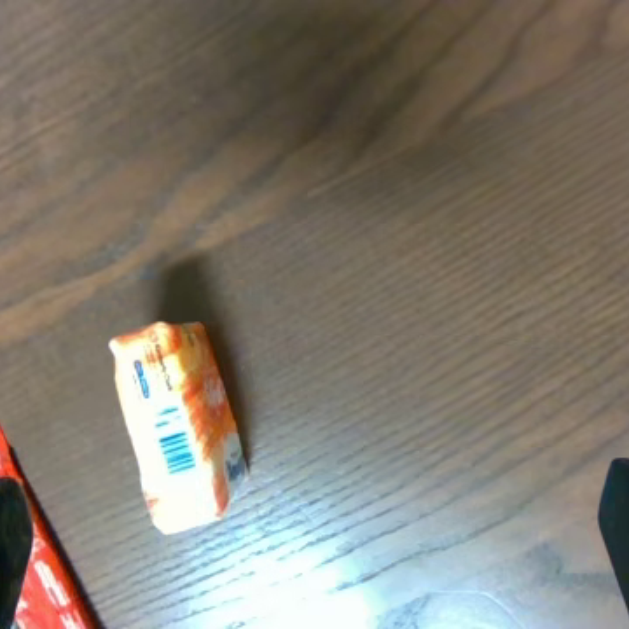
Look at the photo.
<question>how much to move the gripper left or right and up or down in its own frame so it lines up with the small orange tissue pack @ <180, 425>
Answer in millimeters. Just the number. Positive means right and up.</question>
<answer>(-44, -51)</answer>
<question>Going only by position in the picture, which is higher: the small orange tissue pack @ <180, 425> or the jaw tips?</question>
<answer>the small orange tissue pack @ <180, 425></answer>
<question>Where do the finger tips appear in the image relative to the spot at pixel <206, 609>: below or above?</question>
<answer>above</answer>
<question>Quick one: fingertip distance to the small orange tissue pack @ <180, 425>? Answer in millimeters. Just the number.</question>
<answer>117</answer>
